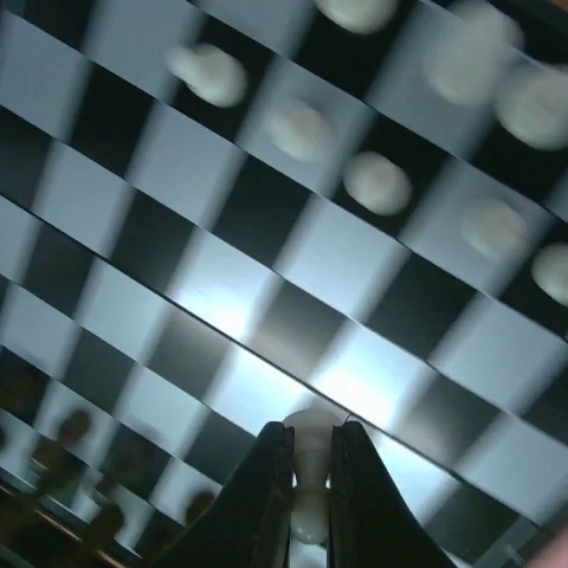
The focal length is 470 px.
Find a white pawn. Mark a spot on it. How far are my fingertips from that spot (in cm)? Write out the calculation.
Where the fingertips would meet: at (315, 447), depth: about 9.5 cm
White pawn: at (213, 76), depth: about 14.4 cm
Ahead = object depth - fingertip depth = 14.4 - 9.5 = 4.9 cm
Right of the fingertips: about -3.1 cm
Down from the fingertips: about -9.9 cm
Straight-line distance = sqrt(ahead^2 + right^2 + down^2) = sqrt(4.9^2 + (-3.1)^2 + (-9.9)^2) = 11.5 cm
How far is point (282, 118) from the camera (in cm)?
14.8
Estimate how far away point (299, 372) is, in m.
0.172
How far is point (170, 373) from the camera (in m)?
0.185
